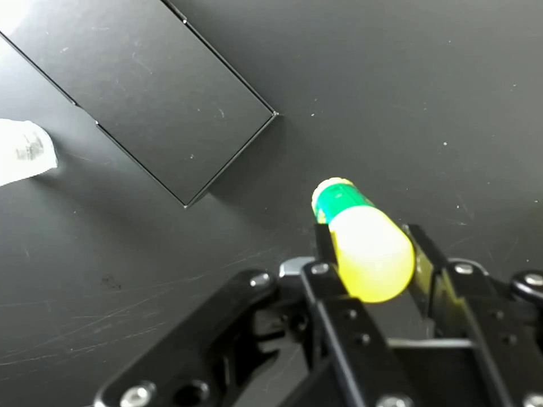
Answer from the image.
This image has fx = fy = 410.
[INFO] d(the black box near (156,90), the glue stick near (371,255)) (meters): 0.215
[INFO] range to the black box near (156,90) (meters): 0.300
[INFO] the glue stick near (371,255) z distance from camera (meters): 0.151
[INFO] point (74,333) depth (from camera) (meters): 0.438
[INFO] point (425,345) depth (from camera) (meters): 0.095
